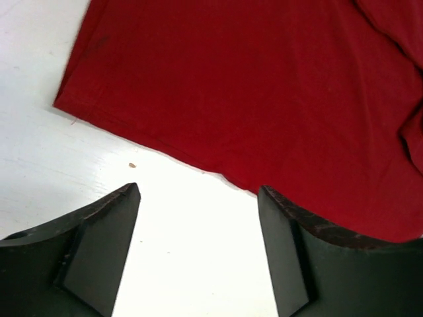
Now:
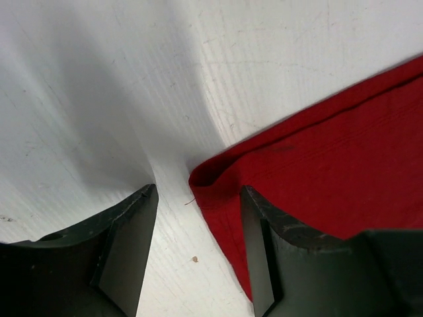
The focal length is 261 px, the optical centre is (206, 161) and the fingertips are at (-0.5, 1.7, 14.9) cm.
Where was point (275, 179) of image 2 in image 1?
[121, 67]
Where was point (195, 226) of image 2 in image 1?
[102, 139]
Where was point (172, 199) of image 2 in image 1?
[56, 125]
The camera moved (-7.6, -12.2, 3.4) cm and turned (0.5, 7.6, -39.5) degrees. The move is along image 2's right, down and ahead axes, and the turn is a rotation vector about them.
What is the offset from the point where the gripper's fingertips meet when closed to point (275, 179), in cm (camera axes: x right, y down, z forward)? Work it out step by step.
In image 1: (121, 67)
Lens distortion: small
With the camera's turn undone = (121, 67) rotated by (-0.5, -7.6, 39.5) degrees = (167, 21)
Shift in y = 21 − 179 = -158 px
Pixels from centre = 21 − 161 = -140 px
Depth = (focal length × move down − pixels from centre × move ahead) / shift = (261 × (-12.2) − (-140) × 3.4) / (-158) = (-3184.2 − (-476)) / (-158) = -2708.2 / (-158) = 17.1 cm
Right of the camera = (x − centre x) × depth / focal length = (275 − 206) × 17.1 / 261 = 4.5 cm
Down from the camera = (y − centre y) × depth / focal length = (179 − 161) × 17.1 / 261 = 1.2 cm
From the fingertips = (right, down, depth) − fingertips = (4.5, 1.2, 17.1) − (-0.5, 1.7, 14.9) = (5.0, -0.5, 2.2) cm
Is that point where the fingertips would close? no
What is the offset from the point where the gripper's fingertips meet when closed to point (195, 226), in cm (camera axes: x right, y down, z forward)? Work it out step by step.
In image 1: (102, 139)
Lens distortion: small
With the camera's turn undone = (102, 139) rotated by (-0.5, -7.6, 39.5) degrees = (103, 64)
Shift in y = 64 − 226 = -162 px
Pixels from centre = 64 − 161 = -97 px
Depth = (focal length × move down − pixels from centre × move ahead) / shift = (261 × (-12.2) − (-97) × 3.4) / (-162) = (-3184.2 − (-329.8)) / (-162) = -2854.4 / (-162) = 17.6 cm
Right of the camera = (x − centre x) × depth / focal length = (195 − 206) × 17.6 / 261 = -0.7 cm
Down from the camera = (y − centre y) × depth / focal length = (226 − 161) × 17.6 / 261 = 4.4 cm
From the fingertips = (right, down, depth) − fingertips = (-0.7, 4.4, 17.6) − (-0.5, 1.7, 14.9) = (-0.2, 2.7, 2.7) cm
Is that point where the fingertips would close? no
